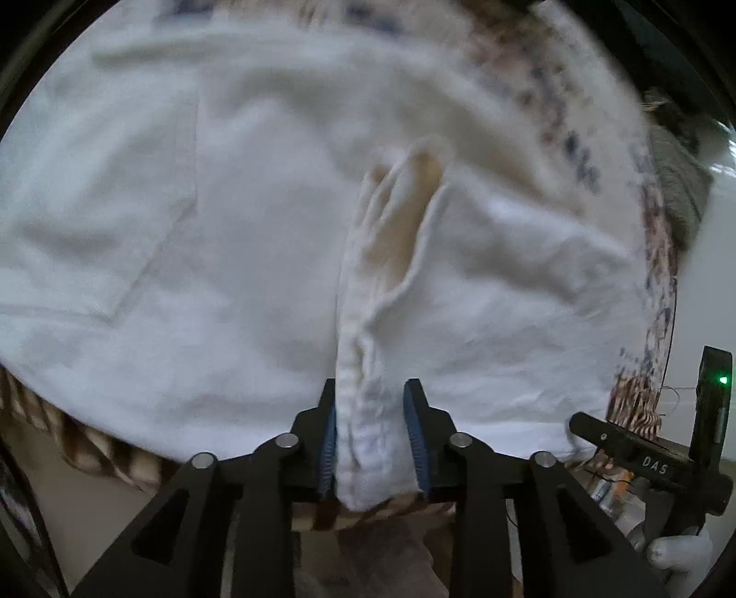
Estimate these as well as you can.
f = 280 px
Would you say point (439, 122) or the white pants @ (230, 239) is farther from the camera?
Point (439, 122)
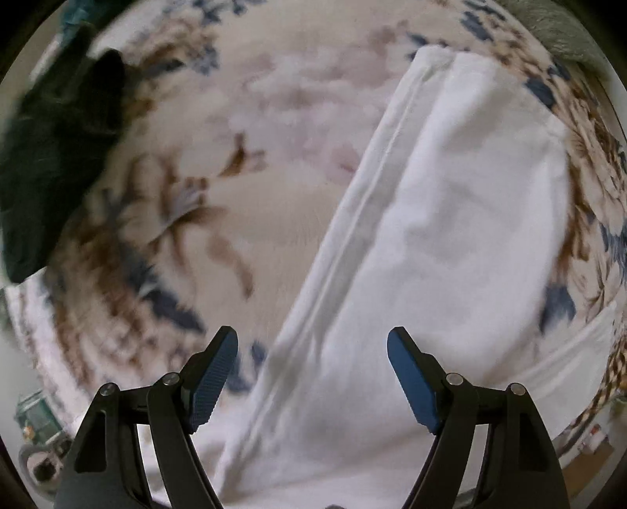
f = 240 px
Would you say point (426, 307) or point (177, 159) is farther from the camera?
Point (177, 159)
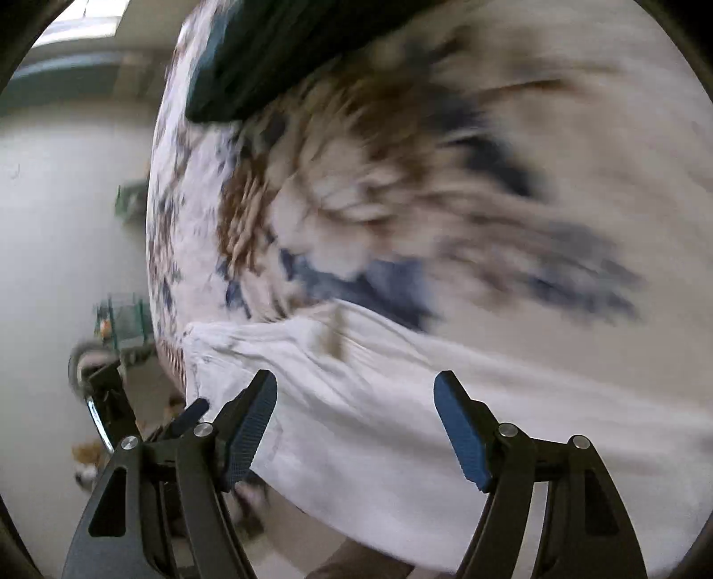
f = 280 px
Would you say point (157, 446) or point (261, 399) is farther from the camera?
Point (261, 399)
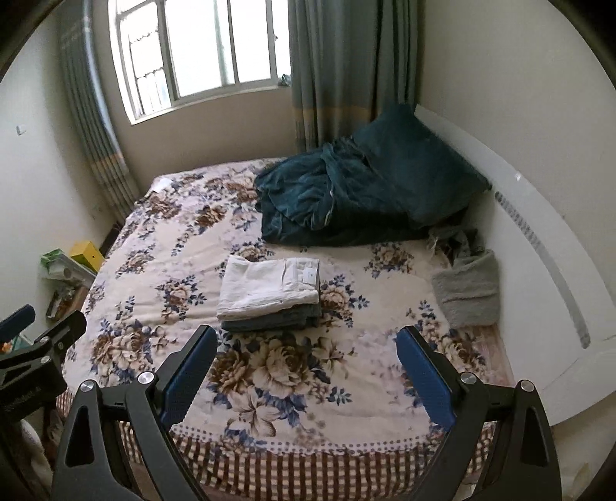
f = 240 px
Would you say the folded dark grey garment @ (273, 321) or point (256, 212) is farther from the camera?
Point (256, 212)
